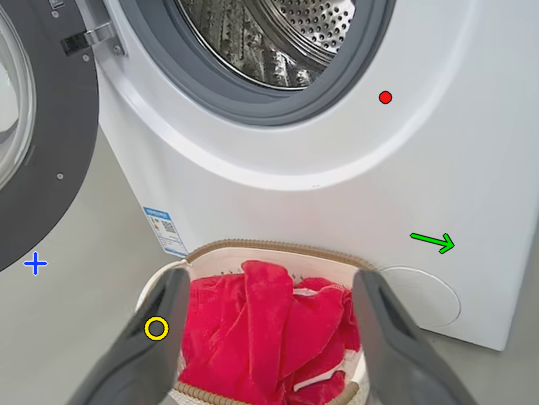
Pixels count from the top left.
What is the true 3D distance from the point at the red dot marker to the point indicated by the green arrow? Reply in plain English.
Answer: A string stretched from the point at the red dot marker to the point indicated by the green arrow would measure 6.8in.
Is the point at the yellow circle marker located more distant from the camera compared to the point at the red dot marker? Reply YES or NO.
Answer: NO.
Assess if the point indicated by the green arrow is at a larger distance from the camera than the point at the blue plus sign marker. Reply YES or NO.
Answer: NO.
